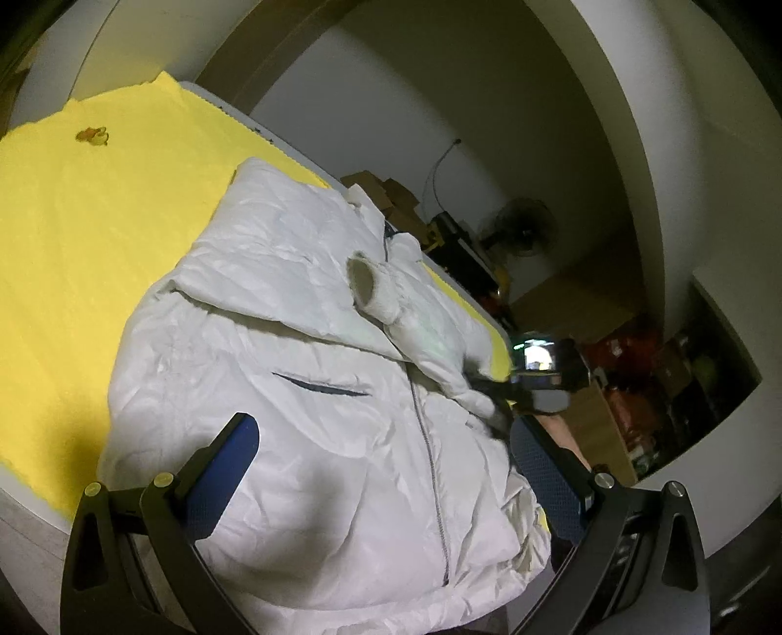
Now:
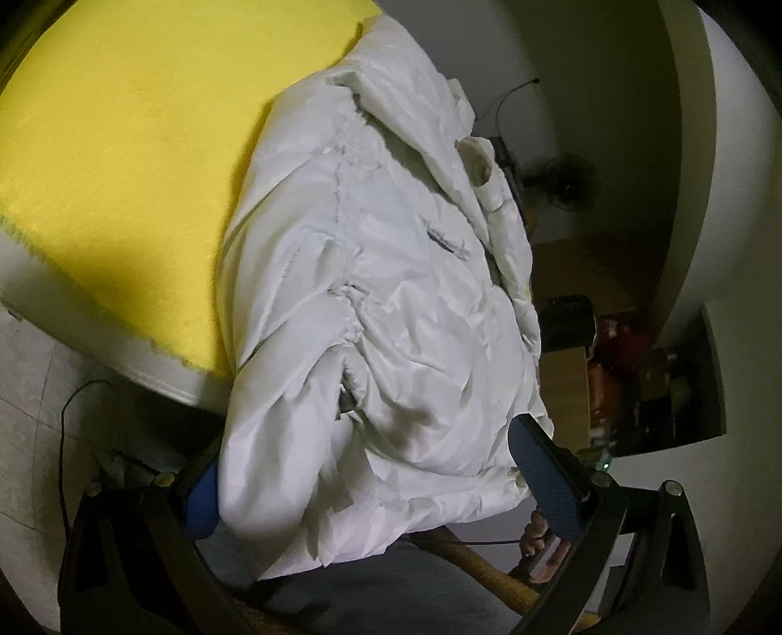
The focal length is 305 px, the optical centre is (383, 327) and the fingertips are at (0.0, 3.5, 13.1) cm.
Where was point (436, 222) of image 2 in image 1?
[317, 371]
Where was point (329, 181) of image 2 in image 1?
[153, 403]
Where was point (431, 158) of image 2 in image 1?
[278, 319]
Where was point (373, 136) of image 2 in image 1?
[215, 325]
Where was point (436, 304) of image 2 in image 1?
[295, 470]
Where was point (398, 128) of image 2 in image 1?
[233, 308]
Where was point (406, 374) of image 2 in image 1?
[252, 540]
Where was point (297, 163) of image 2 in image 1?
[130, 395]
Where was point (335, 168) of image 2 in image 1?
[163, 385]
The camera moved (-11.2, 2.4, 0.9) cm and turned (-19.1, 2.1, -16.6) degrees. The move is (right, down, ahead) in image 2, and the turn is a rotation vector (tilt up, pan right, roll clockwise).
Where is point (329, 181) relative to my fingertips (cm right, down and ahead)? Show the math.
In image 1: (153, 403)
Lens distortion: too large to triangulate
Estimated depth ≈ 12.0 cm
Right of the camera ≈ -2.4 cm
Down from the camera ≈ -6.3 cm
From the fingertips = (right, down, depth) - fingertips = (-2.4, -6.3, 12.0) - (0.0, 3.5, 13.1) = (-2.4, -9.8, -1.1) cm
Between the fingers? no
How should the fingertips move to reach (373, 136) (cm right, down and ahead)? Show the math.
In image 1: (215, 325)
Lens distortion: too large to triangulate
Estimated depth ≈ 17.4 cm
Right of the camera ≈ -0.7 cm
Down from the camera ≈ -12.8 cm
From the fingertips = (right, down, depth) - fingertips = (-0.7, -12.8, 17.4) - (0.0, 3.5, 13.1) = (-0.7, -16.3, 4.3) cm
Between the fingers? no
